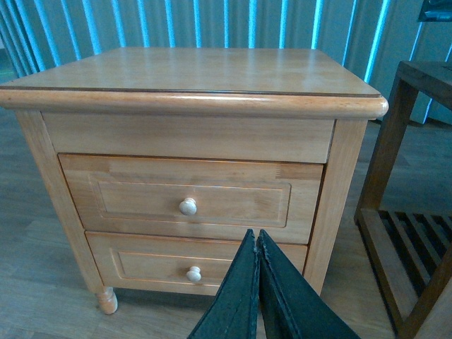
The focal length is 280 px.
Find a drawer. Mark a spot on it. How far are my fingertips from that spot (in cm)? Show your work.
Where the fingertips would meet: pixel (248, 236), depth: about 10.0 cm
Drawer: pixel (124, 194), depth: about 42.3 cm
Forward = object depth - fingertip depth = 42.3 - 10.0 = 32.3 cm
Right of the fingertips: about -16.1 cm
Down from the fingertips: about 1.0 cm
Straight-line distance = sqrt(forward^2 + right^2 + down^2) = sqrt(32.3^2 + (-16.1)^2 + 1.0^2) = 36.1 cm
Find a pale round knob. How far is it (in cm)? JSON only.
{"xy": [187, 207], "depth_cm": 39.9}
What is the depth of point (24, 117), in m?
0.37
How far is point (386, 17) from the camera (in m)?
1.33
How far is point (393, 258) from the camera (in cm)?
68.0
